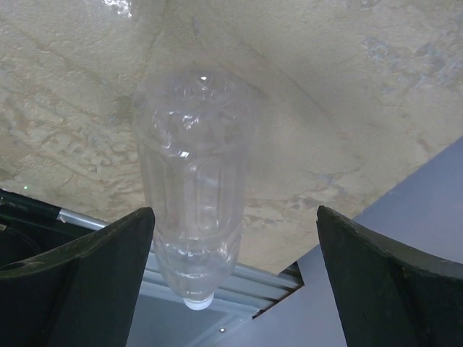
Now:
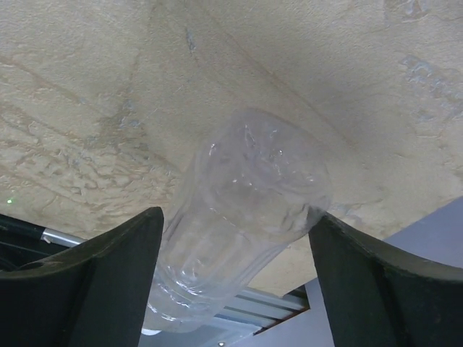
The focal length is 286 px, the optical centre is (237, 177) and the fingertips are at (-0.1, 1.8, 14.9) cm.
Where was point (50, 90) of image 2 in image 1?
[78, 73]
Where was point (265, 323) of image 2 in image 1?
[263, 305]
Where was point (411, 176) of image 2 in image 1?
[382, 144]
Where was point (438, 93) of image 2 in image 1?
[395, 68]
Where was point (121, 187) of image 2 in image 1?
[133, 163]
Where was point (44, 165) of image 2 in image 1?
[66, 144]
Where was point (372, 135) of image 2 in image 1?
[346, 107]
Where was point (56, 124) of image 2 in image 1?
[81, 104]
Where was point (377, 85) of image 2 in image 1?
[346, 62]
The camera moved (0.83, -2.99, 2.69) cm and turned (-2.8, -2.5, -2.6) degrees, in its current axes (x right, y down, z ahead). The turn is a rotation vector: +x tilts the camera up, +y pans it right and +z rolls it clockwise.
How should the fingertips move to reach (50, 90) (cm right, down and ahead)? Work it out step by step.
In image 1: (78, 73)
Lens distortion: small
With the camera's turn undone = (78, 73) rotated by (2.8, 2.5, 2.6) degrees = (96, 53)
Parallax in x = 96 - 50 = 46 px
Pixels from centre = 96 - 237 = -141 px
Depth = (focal length · move right - pixels from centre · move ahead) / parallax = (286 · 0.83 - (-141) · 2.69) / 46 = (237.38 - (-379.29)) / 46 = 616.67 / 46 = 13.4 cm
Right of the camera ≈ -8.9 cm
Down from the camera ≈ -4.2 cm
From the fingertips = (right, down, depth) - fingertips = (-8.9, -4.2, 13.4) - (-0.1, 1.8, 14.9) = (-8.8, -6.0, -1.5) cm
Would the fingertips close on that exact spot? no
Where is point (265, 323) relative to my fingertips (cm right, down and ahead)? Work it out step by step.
In image 1: (263, 305)
Lens distortion: small
With the camera's turn undone = (263, 305) rotated by (2.8, 2.5, 2.6) degrees = (270, 290)
Parallax in y = 290 - 323 = -33 px
Pixels from centre = 290 - 177 = 113 px
Depth = (focal length · move down - pixels from centre · move ahead) / parallax = (286 · (-2.99) - 113 · 2.69) / (-33) = (-855.14 - 303.97) / (-33) = -1159.11 / (-33) = 35.1 cm
Right of the camera ≈ 3.6 cm
Down from the camera ≈ 18.0 cm
From the fingertips = (right, down, depth) - fingertips = (3.6, 18.0, 35.1) - (-0.1, 1.8, 14.9) = (3.7, 16.2, 20.2) cm
Would the fingertips close on that exact spot? no
